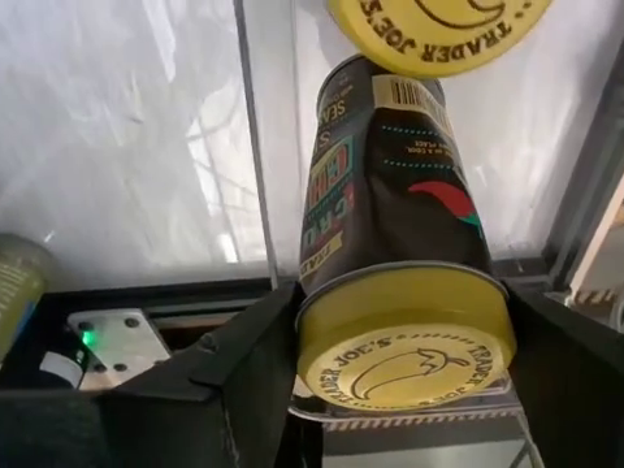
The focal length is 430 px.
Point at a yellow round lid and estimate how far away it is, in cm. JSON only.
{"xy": [410, 338], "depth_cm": 8.3}
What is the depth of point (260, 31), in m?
0.201
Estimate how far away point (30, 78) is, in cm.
20.7
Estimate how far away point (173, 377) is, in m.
0.061
